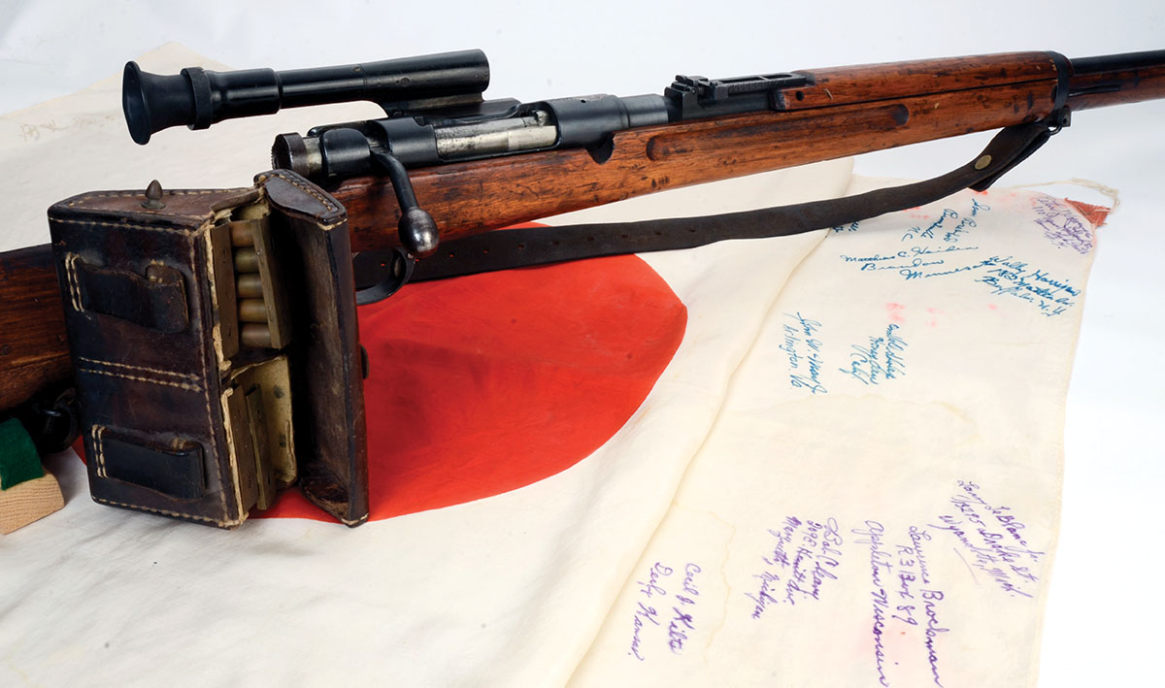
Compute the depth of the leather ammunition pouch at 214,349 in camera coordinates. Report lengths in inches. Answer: 23.8 in
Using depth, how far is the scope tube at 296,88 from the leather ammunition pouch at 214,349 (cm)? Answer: 16.5 cm
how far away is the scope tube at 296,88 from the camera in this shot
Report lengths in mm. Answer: 701 mm
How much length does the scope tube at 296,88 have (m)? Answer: 0.188 m
